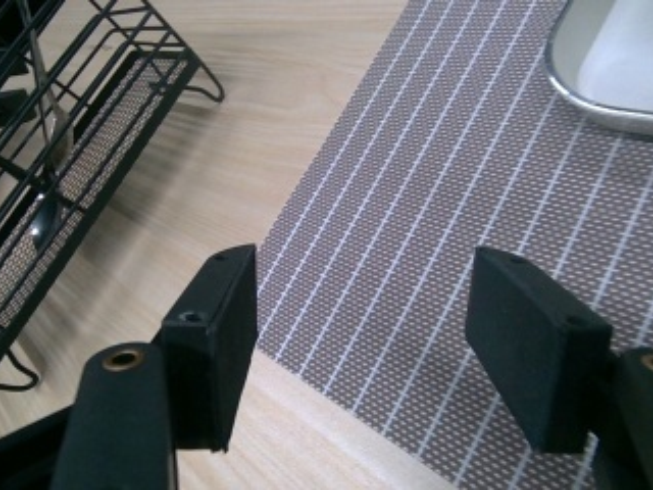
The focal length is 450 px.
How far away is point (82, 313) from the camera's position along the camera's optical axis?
24.4cm

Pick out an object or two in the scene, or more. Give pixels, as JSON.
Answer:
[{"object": "basket", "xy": [11, 184]}]

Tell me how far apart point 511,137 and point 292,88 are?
0.400 feet

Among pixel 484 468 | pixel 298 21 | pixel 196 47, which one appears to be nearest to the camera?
pixel 484 468

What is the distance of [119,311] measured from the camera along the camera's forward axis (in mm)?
229

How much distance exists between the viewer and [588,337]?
6.7 centimetres

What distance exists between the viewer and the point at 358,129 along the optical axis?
201 millimetres

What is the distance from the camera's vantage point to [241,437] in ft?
0.54

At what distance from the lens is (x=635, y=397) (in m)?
0.06

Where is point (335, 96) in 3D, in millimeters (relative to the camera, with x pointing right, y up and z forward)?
(4, 73, 218)

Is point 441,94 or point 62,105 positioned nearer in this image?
point 441,94

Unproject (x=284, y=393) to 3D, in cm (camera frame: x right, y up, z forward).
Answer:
(-1.5, -5.5, 16.3)

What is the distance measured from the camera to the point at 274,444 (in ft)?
0.52

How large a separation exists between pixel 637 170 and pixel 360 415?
0.382 feet

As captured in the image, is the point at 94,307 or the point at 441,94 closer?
the point at 441,94

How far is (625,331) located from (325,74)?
0.17 m

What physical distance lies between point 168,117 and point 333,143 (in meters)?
0.14

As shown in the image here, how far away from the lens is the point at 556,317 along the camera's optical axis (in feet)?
0.23
